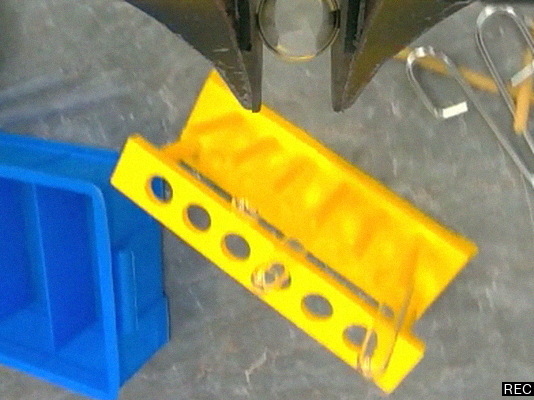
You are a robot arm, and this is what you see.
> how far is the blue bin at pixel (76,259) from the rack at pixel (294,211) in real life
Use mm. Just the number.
229
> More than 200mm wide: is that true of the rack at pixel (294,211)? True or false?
False
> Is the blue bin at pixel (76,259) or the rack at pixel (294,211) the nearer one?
rack
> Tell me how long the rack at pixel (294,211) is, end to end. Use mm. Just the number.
228
